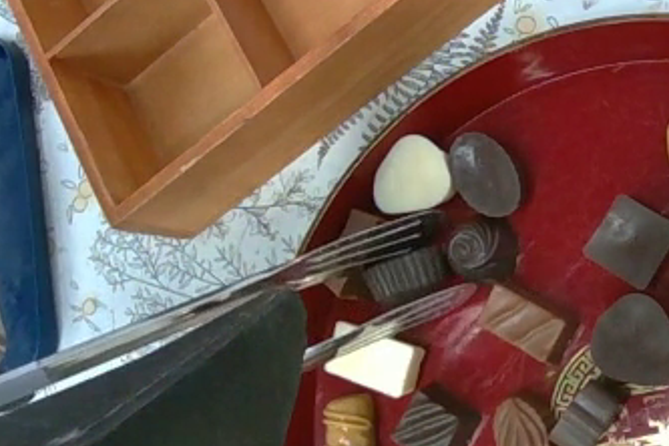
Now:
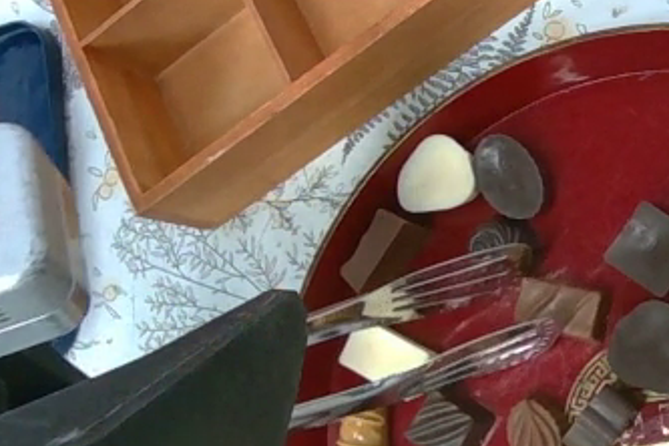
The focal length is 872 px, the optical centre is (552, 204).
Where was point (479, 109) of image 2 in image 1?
[452, 107]
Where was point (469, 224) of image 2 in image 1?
[447, 224]
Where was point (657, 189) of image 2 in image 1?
[634, 182]
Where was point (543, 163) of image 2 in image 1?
[519, 160]
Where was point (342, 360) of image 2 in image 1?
[326, 365]
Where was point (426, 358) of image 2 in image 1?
[412, 358]
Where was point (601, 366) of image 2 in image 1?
[585, 361]
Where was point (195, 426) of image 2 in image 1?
on the gripper
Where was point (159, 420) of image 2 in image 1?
on the gripper
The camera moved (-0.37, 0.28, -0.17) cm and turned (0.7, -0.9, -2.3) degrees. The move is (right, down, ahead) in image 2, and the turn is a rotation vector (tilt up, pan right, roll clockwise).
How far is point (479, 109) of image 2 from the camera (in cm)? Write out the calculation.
Match in image 1: (452, 107)
Lens distortion: small
Corrected for the turn = (452, 107) rotated by (-0.7, 0.9, 2.3) degrees = (470, 114)
Shift in x = 470 − 479 = -9 px, too small to triangulate
Estimated depth ≈ 35.4 cm
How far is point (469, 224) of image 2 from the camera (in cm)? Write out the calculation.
Match in image 1: (447, 224)
Lens distortion: small
Corrected for the turn = (447, 224) rotated by (-0.7, 0.9, 2.3) degrees = (460, 231)
Shift in x = 460 − 469 = -9 px, too small to triangulate
Estimated depth ≈ 35.6 cm
